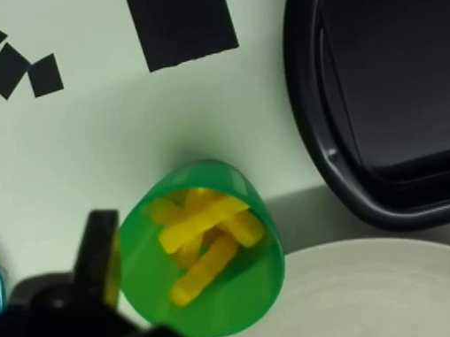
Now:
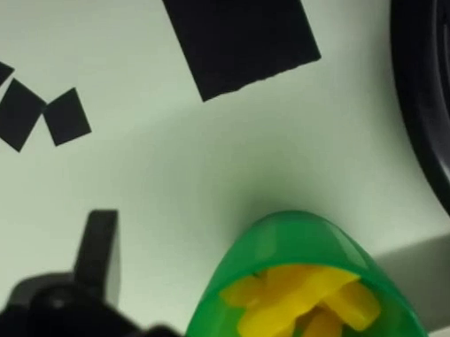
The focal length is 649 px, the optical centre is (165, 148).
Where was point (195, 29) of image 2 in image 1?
[146, 17]
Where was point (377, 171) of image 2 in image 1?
[274, 134]
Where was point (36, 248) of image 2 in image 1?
[16, 175]
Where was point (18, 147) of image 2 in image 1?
[6, 96]
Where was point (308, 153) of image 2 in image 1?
[225, 117]
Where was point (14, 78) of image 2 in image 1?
[7, 42]
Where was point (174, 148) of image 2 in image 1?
[125, 105]
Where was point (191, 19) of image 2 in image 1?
[144, 8]
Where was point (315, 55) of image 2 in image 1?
[235, 44]
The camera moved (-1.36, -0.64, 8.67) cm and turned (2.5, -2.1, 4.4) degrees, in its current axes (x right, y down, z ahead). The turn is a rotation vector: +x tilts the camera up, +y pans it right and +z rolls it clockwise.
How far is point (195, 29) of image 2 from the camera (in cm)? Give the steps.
In image 1: (146, 17)
Lens distortion: small
Corrected for the turn = (146, 17) rotated by (-2.5, 2.1, -4.4) degrees = (161, 47)
Parallax in x = 161 − 195 = -34 px
Pixels from centre = 161 − 165 = -4 px
Depth = (focal length × move right − pixels from centre × move ahead) / parallax = (649 × (-1.36) − (-4) × 8.67) / (-34) = (-882.64 − (-34.68)) / (-34) = -847.96 / (-34) = 24.9 cm
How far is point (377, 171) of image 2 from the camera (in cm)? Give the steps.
In image 1: (274, 134)
Lens distortion: small
Corrected for the turn = (274, 134) rotated by (-2.5, 2.1, -4.4) degrees = (298, 153)
Parallax in x = 298 − 377 = -79 px
Pixels from centre = 298 − 165 = 133 px
Depth = (focal length × move right − pixels from centre × move ahead) / parallax = (649 × (-1.36) − 133 × 8.67) / (-79) = (-882.64 − 1153.11) / (-79) = -2035.75 / (-79) = 25.8 cm
